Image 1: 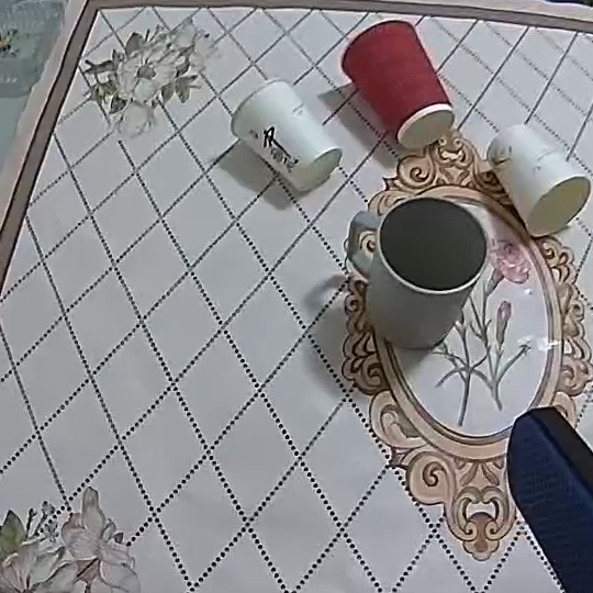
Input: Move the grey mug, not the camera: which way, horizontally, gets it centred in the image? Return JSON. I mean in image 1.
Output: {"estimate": "left"}
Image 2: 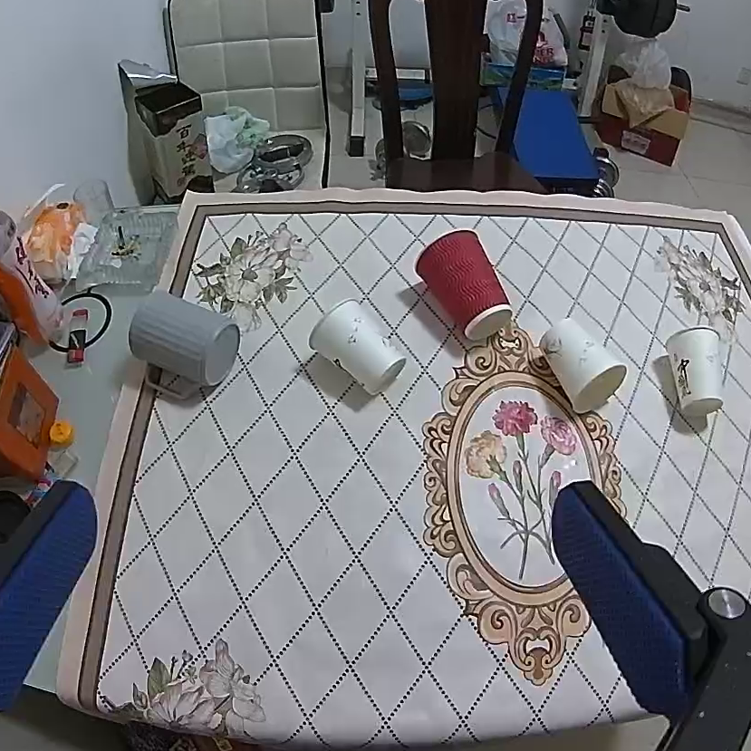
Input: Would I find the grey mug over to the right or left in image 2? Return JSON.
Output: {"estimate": "left"}
